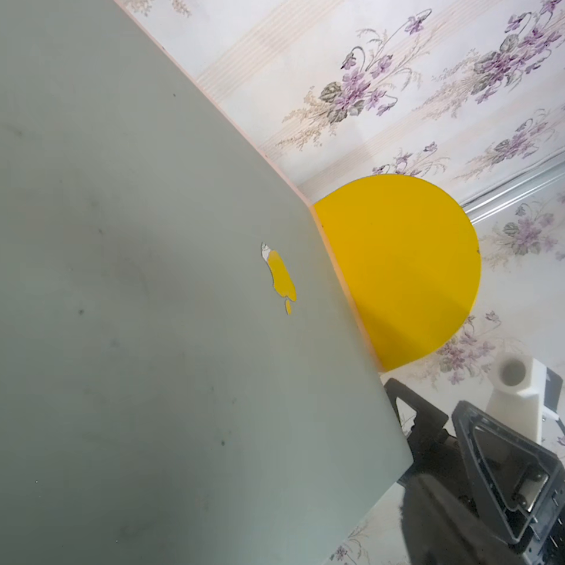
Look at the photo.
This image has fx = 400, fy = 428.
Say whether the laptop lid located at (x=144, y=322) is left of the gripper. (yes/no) yes
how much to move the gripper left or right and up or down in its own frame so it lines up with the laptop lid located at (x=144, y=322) left by 1.0 in, up by 1.2 in
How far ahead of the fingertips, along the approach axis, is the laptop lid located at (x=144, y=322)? approx. 1.0 in
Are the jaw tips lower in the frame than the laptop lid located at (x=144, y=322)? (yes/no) yes
